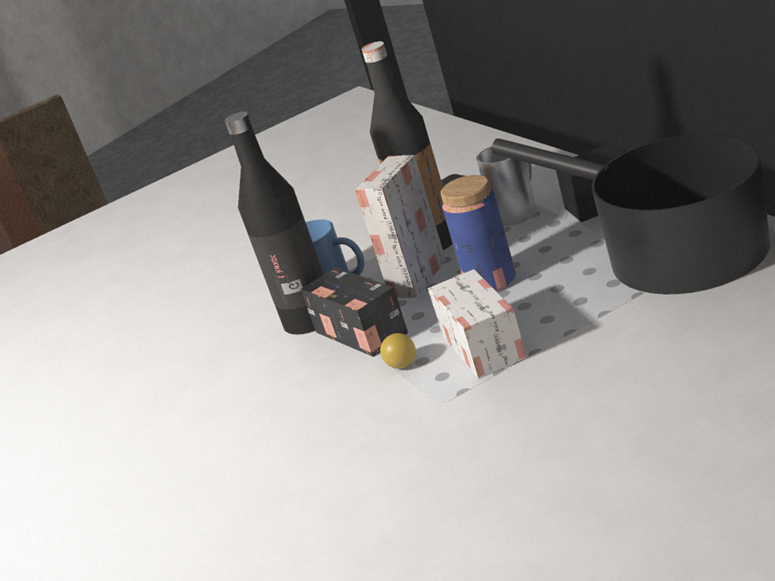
Q1. The pot at x=679, y=234: less than 0.9 m from camera?
A1. no

Q2. Does the camera see the surface at x=492, y=110 from a shorter distance than the bottle at x=274, y=228?
A2. no

Q3. What is the depth value of the box at x=401, y=225 (metres)? Roughly is fine. Number only.
A3. 1.6

Q4. Give me the depth of the surface at x=608, y=374. I need it in metres. Roughly is fine. Number only.
A4. 1.3

